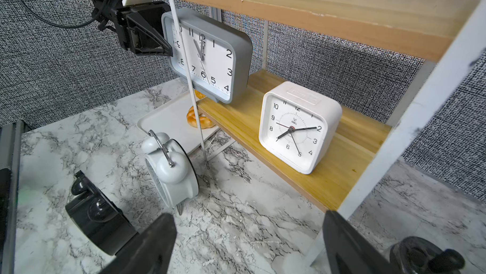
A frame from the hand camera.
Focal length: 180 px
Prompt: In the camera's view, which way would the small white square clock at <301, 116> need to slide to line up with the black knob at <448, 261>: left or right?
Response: right

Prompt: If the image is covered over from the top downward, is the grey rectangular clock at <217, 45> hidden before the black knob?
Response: yes

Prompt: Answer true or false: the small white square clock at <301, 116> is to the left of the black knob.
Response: true

